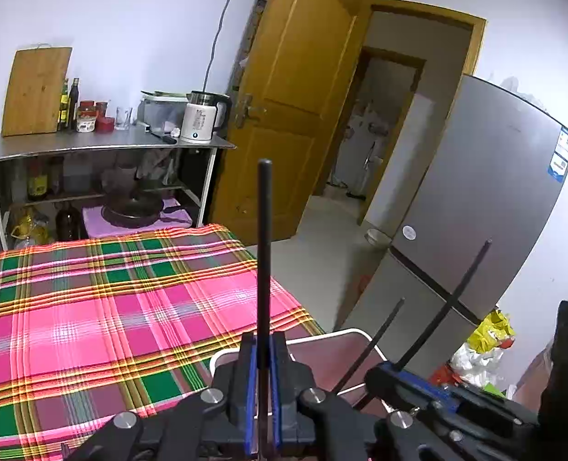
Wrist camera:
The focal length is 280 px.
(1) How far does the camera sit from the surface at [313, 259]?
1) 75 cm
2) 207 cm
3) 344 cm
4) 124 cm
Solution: 2
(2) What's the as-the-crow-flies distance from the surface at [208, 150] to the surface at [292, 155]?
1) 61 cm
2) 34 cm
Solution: 1
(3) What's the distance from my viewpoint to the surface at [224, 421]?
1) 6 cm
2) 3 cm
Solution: 1
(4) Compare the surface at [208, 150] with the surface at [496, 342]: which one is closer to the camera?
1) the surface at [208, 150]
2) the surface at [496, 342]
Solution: 2
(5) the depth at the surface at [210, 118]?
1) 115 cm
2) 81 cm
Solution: 1
